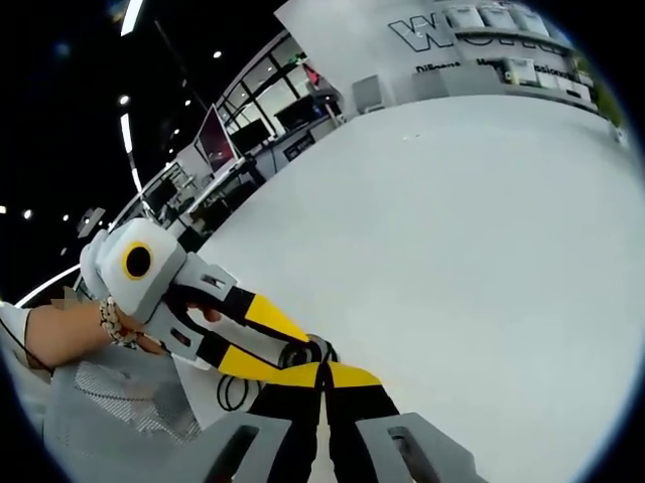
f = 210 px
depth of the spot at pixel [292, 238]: 11.6 inches
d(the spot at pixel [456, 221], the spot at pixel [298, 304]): 6.7 inches
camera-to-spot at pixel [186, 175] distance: 171.5 inches
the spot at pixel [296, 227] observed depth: 12.3 inches
